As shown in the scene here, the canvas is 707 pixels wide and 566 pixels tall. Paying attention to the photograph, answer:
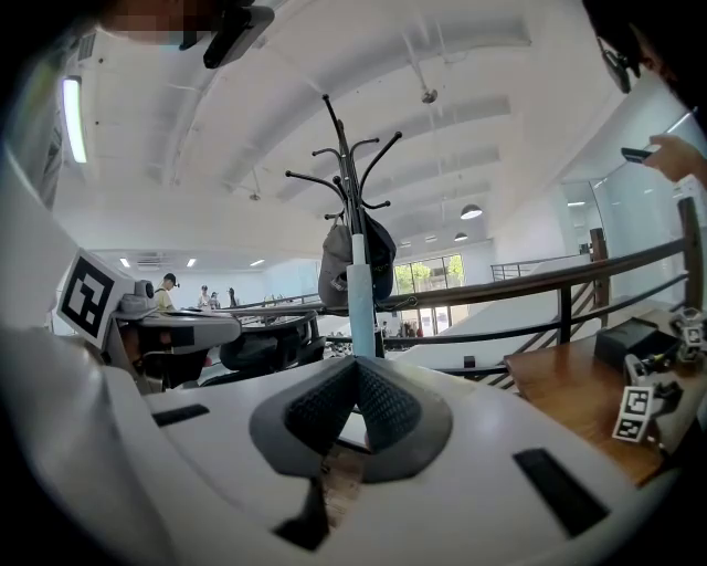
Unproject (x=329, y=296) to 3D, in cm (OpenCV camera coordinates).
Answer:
(-8.8, 5.9, 55.2)

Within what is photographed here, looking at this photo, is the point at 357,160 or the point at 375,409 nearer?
the point at 375,409

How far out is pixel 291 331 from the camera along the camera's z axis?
46.8cm

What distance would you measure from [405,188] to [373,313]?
4.562 meters

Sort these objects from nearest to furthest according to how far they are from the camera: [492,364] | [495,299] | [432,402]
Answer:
[432,402] < [495,299] < [492,364]

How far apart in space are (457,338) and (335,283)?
63.0 cm

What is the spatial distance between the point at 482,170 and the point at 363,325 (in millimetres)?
4988

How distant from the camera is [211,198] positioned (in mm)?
2871

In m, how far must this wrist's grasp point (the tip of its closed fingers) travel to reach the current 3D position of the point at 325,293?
0.456

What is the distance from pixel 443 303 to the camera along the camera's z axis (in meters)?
0.708

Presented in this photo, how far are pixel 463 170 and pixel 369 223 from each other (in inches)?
177.47

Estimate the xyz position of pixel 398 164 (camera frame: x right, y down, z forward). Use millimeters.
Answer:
(947, -2590, 3262)

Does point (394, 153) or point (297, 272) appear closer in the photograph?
point (394, 153)

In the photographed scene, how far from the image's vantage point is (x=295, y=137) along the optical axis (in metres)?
2.288

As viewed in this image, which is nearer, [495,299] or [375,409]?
[375,409]

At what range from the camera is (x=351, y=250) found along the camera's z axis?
1.634ft

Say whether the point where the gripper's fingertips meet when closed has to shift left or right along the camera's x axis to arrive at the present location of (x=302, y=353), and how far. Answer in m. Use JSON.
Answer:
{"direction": "left", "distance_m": 0.172}

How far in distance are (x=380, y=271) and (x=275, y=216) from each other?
5082 millimetres

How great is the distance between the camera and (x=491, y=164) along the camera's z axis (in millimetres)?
2870

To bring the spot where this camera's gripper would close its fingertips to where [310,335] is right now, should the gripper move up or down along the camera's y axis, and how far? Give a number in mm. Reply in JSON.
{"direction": "down", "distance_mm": 158}

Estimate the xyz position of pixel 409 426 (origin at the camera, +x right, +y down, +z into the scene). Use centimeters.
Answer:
(2.3, 6.3, 5.6)

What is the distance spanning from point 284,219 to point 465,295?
5.265 metres

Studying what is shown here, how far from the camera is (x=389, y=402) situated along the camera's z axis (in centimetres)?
7.1

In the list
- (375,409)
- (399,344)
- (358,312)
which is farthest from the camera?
(399,344)

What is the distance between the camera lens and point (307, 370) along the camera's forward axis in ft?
0.264

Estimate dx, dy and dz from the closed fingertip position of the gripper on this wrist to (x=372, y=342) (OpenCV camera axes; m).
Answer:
(0.049, 0.106, 0.299)

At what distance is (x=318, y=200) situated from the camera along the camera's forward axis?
169.51 inches
